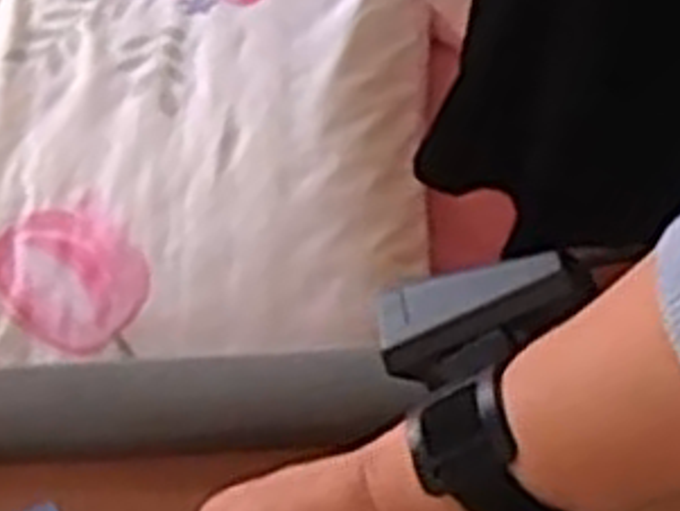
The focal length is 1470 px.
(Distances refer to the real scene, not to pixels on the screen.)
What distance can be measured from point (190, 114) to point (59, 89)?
0.099m

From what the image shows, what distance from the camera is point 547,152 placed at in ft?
2.536

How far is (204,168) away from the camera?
98.8 centimetres

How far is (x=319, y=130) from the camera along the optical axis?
3.314 feet

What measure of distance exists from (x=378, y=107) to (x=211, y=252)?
0.171 m

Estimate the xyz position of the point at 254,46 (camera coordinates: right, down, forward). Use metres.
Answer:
(-0.061, -0.149, 1.047)

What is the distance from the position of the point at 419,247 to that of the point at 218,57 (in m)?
0.200

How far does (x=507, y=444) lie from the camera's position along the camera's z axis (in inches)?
16.93

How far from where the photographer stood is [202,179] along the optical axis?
3.230 ft

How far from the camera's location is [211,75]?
3.398 feet

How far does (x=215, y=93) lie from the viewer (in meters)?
1.025

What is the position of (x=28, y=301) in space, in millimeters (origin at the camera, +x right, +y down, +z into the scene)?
(-201, 30, 958)

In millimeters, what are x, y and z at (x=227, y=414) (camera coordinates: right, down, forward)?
(-43, 60, 563)

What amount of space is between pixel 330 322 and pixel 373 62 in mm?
216

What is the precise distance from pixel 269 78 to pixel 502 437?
2.079 ft

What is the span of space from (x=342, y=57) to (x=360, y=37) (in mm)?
28

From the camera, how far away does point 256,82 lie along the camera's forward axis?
102.8cm

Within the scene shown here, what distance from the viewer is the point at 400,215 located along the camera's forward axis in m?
0.998
